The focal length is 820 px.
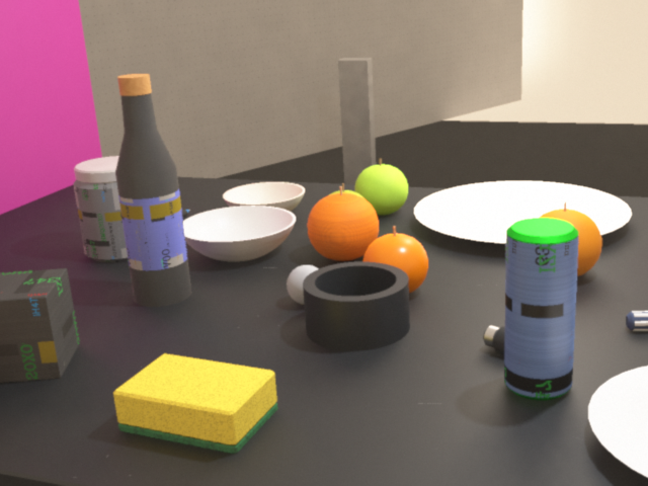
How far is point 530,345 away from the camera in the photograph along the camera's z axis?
2.006 feet

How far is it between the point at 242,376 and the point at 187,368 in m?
0.048

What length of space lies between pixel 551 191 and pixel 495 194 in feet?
0.249

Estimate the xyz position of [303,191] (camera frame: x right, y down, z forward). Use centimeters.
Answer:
(-2.8, -7.0, 112.5)

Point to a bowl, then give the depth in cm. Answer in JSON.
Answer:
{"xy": [238, 229], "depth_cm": 104.1}

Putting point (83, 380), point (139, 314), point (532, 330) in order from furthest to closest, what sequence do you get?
point (139, 314)
point (83, 380)
point (532, 330)

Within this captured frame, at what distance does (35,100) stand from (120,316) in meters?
0.577

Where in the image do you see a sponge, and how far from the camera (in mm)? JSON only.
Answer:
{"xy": [196, 402], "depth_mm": 593}

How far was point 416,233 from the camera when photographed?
1027 millimetres

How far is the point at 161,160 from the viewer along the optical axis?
819 mm

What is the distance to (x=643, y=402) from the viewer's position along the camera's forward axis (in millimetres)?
599

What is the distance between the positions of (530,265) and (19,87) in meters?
0.920

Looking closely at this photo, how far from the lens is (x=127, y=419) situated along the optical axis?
2.036ft

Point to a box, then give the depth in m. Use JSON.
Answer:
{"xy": [11, 322], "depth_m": 0.698}

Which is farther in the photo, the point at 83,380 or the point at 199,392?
the point at 83,380

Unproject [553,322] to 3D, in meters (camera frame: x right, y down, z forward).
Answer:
(0.170, 0.059, 0.602)

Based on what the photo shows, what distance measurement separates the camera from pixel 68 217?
1189mm

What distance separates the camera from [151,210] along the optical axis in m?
0.822

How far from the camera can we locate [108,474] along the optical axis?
1.889 ft

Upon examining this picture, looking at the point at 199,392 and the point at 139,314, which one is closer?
the point at 199,392
